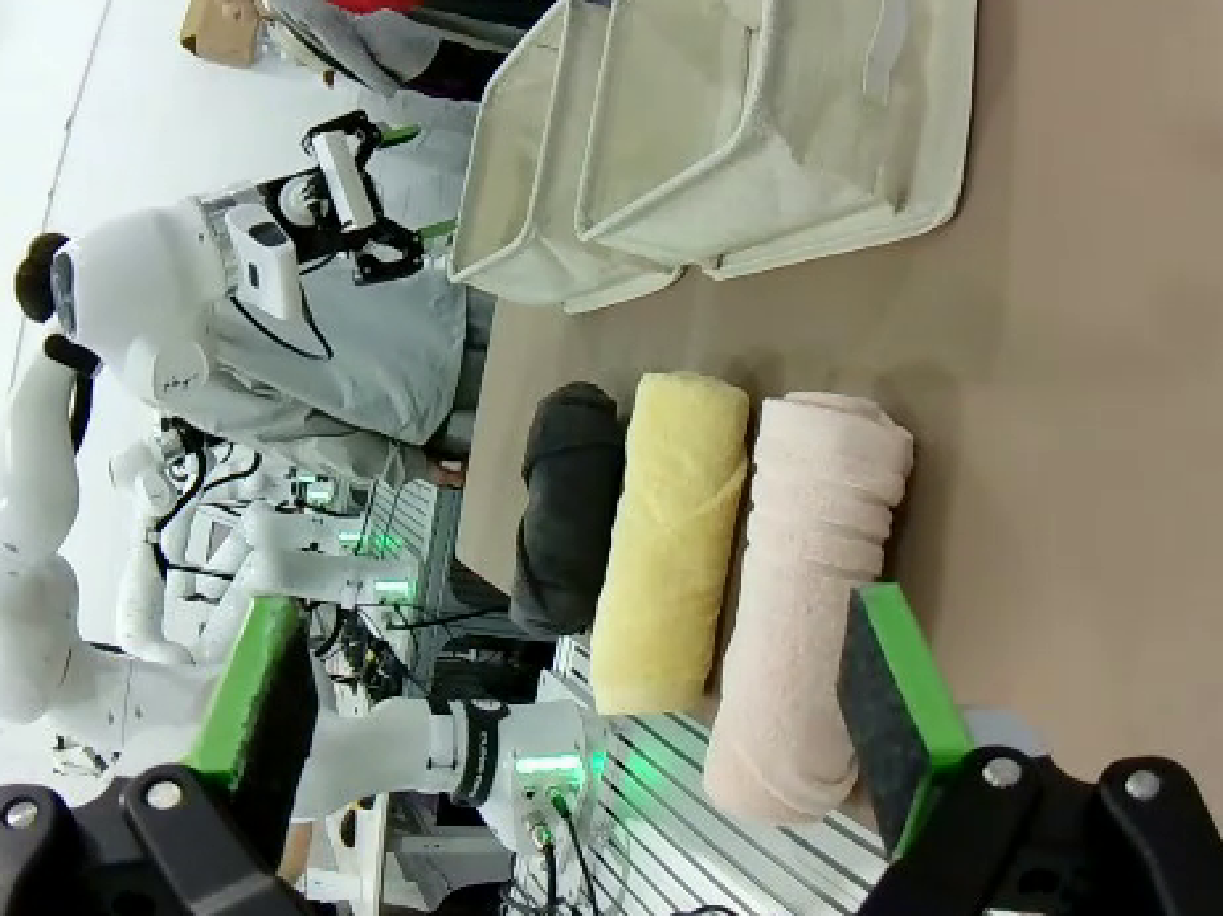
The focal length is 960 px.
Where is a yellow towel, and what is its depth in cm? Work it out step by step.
Location: (673, 544)
Edge pixels: (641, 714), (699, 377)
Apparent size = √((699 - 641)² + (714 - 377)²) = 342 px
Actual size ≈ 21.8 cm
Distance = focal length · actual size / apparent size = 960 · 21.8 / 342 = 61.2 cm
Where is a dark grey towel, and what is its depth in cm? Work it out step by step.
Location: (573, 461)
Edge pixels: (558, 634), (580, 384)
Apparent size = √((580 - 558)² + (634 - 384)²) = 251 px
Actual size ≈ 21.0 cm
Distance = focal length · actual size / apparent size = 960 · 21.0 / 251 = 80.3 cm
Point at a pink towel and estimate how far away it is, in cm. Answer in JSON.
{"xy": [832, 461], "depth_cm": 44.8}
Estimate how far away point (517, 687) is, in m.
2.435
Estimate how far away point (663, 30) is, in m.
0.713
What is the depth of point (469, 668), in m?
2.375
